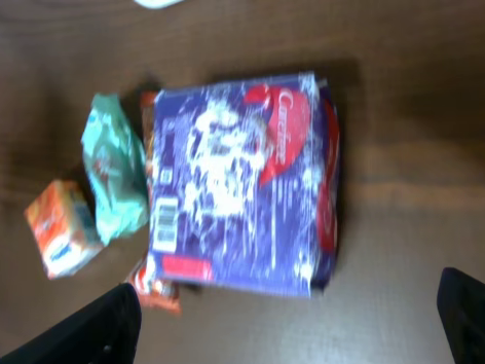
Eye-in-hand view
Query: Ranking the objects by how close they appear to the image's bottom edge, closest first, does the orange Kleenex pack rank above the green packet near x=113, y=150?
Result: yes
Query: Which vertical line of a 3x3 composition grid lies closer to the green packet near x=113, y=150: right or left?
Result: left
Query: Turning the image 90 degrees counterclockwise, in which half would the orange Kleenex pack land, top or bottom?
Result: bottom
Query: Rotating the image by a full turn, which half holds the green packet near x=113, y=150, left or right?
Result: left
